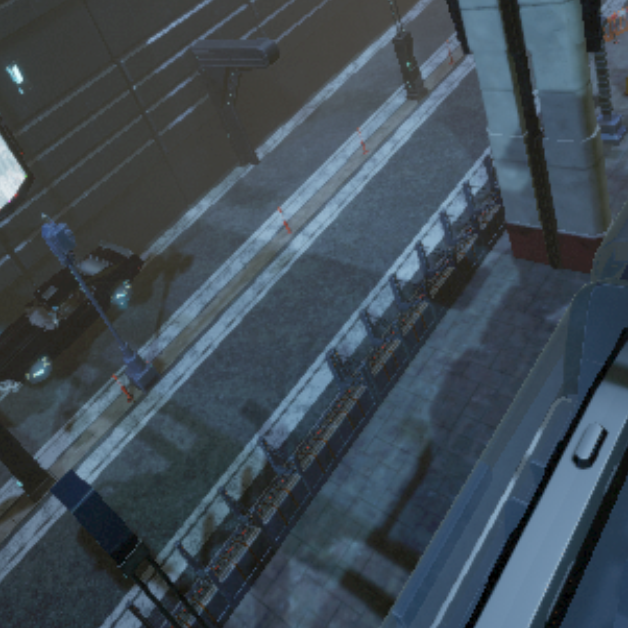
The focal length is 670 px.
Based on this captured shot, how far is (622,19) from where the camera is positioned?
23.2m

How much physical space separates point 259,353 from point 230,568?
5.64 metres

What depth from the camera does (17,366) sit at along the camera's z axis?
685 inches

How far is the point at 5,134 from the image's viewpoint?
55.2 ft

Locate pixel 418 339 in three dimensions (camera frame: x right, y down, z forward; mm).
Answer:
(2235, 396, 15720)

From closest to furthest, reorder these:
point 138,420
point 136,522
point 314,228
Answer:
point 136,522 < point 138,420 < point 314,228

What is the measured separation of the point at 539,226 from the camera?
51.1ft

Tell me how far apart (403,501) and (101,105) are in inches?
548

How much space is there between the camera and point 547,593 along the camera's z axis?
21.8ft

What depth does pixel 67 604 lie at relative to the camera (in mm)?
14104

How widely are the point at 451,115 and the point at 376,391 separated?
11.5 m

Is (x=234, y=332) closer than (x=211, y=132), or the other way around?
(x=234, y=332)

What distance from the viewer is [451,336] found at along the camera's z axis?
15853 millimetres

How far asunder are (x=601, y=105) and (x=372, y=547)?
1284 cm

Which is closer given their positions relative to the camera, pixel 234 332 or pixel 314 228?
pixel 234 332

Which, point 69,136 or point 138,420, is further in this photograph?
point 69,136

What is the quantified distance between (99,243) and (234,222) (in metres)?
4.48

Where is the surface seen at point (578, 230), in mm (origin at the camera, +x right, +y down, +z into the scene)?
(5581, -1936, 15016)

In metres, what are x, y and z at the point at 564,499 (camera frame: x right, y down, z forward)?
(2.29, 1.63, 7.12)

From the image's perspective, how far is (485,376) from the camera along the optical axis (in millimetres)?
14897

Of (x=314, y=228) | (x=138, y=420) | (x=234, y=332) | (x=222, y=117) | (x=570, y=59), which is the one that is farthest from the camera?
(x=222, y=117)

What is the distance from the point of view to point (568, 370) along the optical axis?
568 inches

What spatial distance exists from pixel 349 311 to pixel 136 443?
19.9 feet
